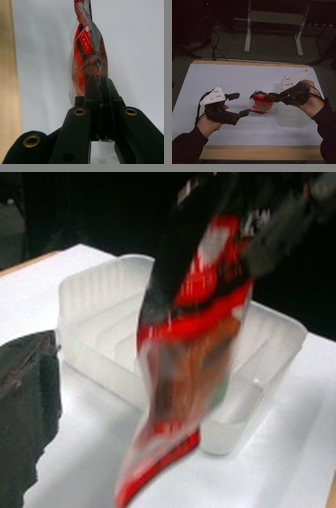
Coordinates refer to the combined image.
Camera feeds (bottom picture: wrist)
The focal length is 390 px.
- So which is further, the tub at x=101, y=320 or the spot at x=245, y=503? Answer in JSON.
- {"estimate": "tub at x=101, y=320"}
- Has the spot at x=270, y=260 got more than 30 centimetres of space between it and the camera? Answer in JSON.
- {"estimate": false}
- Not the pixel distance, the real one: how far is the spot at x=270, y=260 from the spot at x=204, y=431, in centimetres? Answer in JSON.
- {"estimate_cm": 19.5}
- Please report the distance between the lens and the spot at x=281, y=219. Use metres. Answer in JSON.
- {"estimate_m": 0.183}
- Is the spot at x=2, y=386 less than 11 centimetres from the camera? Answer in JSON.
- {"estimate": true}
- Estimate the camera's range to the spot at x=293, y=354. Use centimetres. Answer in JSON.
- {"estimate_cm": 35.9}
